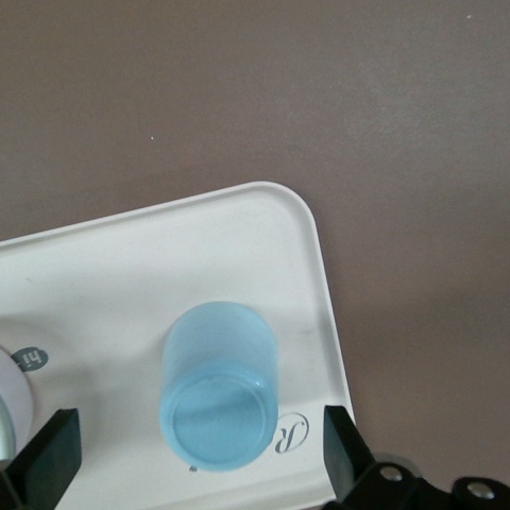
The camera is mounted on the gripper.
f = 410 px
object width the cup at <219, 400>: 5.6 centimeters
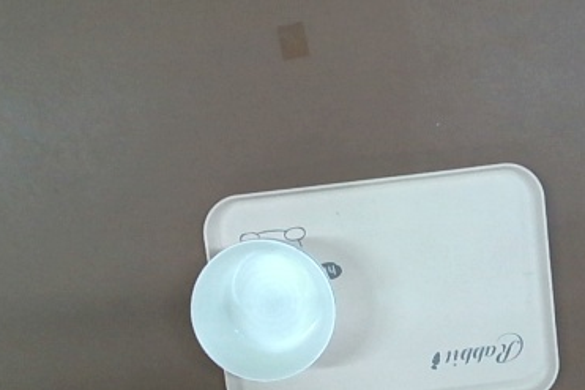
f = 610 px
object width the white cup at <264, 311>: 11.9 centimeters
